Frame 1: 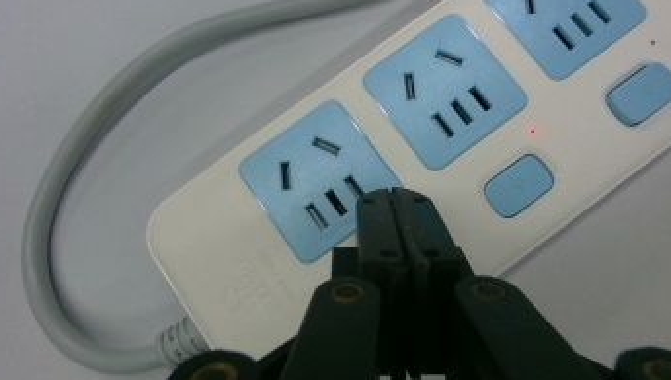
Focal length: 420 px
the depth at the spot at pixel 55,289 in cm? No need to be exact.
15
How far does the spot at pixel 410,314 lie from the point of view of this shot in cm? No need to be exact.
8
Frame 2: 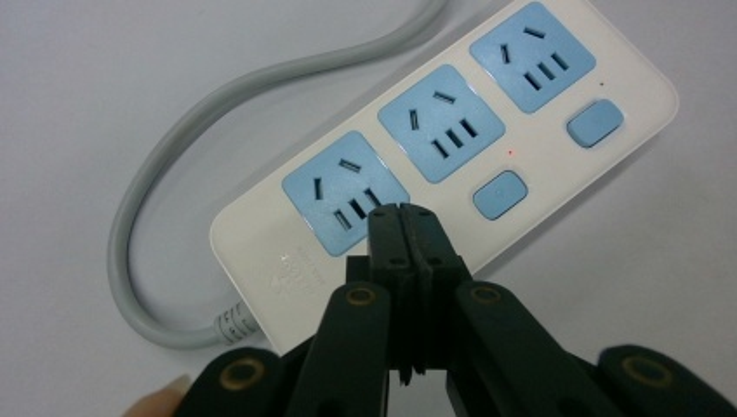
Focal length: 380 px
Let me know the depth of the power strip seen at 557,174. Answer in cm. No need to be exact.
13
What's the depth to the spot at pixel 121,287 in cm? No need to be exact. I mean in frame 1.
15
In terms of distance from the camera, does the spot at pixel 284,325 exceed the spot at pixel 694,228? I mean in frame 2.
No.
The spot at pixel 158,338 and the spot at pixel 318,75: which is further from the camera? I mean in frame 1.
spot at pixel 318,75
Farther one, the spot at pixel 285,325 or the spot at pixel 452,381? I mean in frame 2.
spot at pixel 285,325
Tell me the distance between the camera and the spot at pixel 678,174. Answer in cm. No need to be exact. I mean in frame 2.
16
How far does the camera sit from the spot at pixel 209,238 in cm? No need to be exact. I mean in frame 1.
12
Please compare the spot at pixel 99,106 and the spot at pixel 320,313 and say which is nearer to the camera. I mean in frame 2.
spot at pixel 320,313
